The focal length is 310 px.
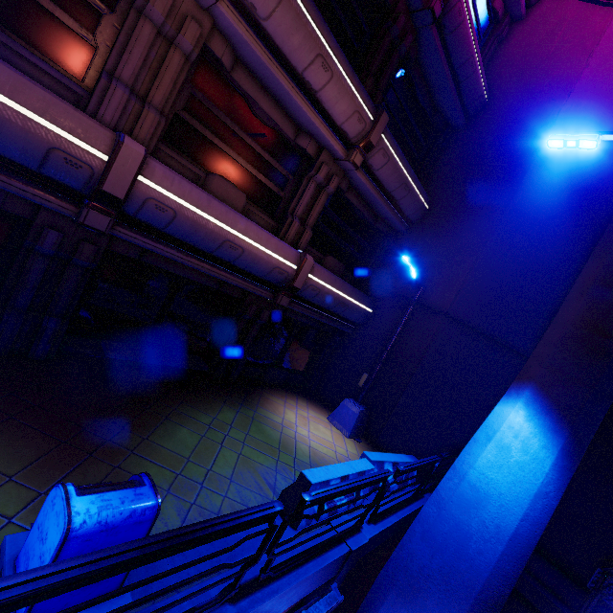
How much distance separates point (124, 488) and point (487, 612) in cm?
555

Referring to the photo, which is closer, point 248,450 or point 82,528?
point 82,528

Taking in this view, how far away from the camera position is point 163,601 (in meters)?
3.16

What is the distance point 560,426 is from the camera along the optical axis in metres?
5.94

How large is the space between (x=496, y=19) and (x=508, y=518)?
669 inches

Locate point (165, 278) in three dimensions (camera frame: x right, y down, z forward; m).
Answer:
(-3.64, -0.73, 7.91)

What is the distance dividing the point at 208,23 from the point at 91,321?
6787mm

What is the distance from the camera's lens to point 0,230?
5633mm

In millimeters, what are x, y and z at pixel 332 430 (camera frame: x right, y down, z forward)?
(890, 4192, 10359)

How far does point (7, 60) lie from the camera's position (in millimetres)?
4797

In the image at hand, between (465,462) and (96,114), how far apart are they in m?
9.38

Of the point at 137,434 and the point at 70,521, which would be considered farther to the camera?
the point at 137,434

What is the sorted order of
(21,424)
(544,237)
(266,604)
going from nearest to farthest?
1. (266,604)
2. (21,424)
3. (544,237)

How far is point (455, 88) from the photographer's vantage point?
11.2m

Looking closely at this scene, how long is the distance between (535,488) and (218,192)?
8.82 meters

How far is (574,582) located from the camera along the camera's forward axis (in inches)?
329

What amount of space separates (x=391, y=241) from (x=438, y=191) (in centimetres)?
266

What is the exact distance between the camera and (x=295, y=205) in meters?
9.24

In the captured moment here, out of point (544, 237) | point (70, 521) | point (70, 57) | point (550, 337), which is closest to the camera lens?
point (70, 521)

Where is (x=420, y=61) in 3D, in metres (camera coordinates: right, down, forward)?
(3.86, -8.31, 10.41)

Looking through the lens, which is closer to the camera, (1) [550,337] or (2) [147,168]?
(2) [147,168]

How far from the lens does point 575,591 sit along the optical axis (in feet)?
27.0

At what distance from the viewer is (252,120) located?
7785 millimetres
